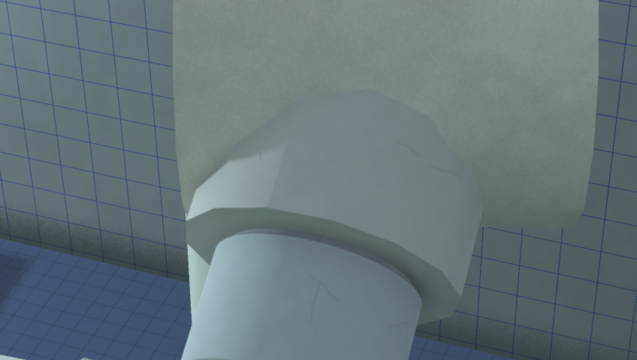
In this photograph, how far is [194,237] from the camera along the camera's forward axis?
45.6 centimetres

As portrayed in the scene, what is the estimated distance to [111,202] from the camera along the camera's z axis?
138.8cm

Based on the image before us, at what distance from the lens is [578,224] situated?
4.033 ft

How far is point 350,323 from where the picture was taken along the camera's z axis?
420 millimetres

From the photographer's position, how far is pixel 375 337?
0.42m

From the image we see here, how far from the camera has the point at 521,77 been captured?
1.404 ft

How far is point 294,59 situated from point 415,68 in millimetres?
32

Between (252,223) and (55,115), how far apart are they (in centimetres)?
94.3

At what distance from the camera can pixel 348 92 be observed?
43.1 cm

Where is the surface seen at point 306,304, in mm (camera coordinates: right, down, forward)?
(-3, 32, 418)

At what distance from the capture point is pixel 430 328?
1342 millimetres

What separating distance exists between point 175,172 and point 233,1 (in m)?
0.92

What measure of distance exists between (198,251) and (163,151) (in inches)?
34.39

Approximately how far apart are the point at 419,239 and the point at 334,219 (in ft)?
0.08

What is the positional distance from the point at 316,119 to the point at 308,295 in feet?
0.15

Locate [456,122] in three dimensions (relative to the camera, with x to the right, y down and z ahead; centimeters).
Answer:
(3.6, -1.5, 43.3)

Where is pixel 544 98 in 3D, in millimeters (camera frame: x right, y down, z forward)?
(59, -21, 430)

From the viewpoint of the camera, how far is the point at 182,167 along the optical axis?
0.44 metres
